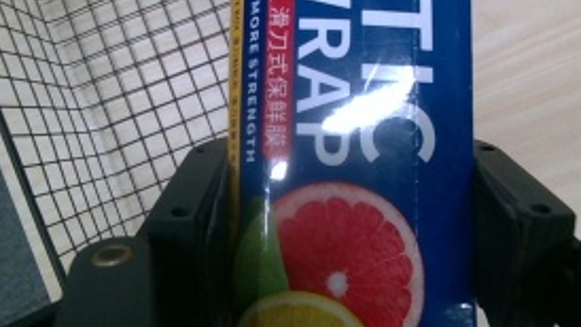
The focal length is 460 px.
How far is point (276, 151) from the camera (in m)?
0.086
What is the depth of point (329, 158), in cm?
8.5
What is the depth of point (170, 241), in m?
0.072
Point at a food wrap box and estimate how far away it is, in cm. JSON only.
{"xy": [348, 323], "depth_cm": 8.3}
